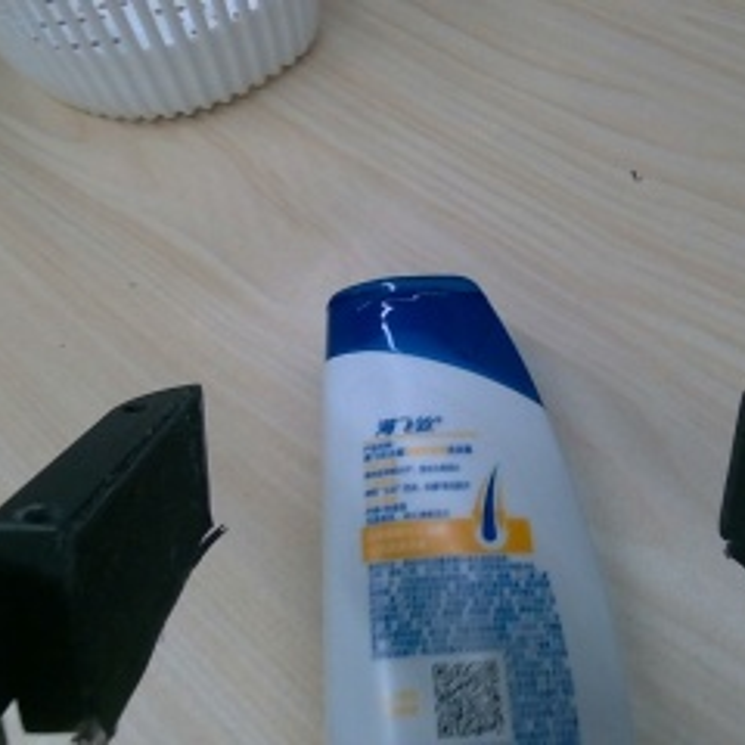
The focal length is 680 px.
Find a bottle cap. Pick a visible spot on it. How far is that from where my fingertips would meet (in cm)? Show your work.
Where the fingertips would meet: at (452, 411), depth ~ 11.2 cm
Bottle cap: at (411, 311), depth ~ 16.4 cm
Ahead = object depth - fingertip depth = 16.4 - 11.2 = 5.2 cm
Right of the fingertips ~ -0.6 cm
Down from the fingertips ~ -2.1 cm
Distance = sqrt(ahead**2 + right**2 + down**2) = sqrt(5.2**2 + (-0.6)**2 + (-2.1)**2) = 5.6 cm
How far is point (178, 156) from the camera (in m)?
0.244
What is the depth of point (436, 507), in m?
0.140
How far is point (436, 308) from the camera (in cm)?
16.4
